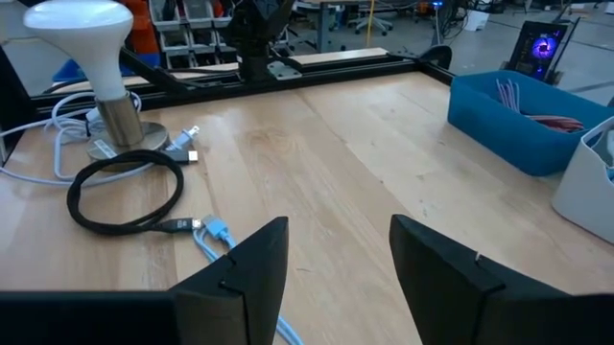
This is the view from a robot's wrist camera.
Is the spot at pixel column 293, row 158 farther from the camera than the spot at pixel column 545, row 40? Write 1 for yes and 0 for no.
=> 0
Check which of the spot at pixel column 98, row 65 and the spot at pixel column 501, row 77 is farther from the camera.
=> Looking at the spot at pixel column 98, row 65 and the spot at pixel column 501, row 77, the one further back is the spot at pixel column 501, row 77.
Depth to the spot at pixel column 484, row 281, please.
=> The distance between the lens and the spot at pixel column 484, row 281 is 2.4 inches.
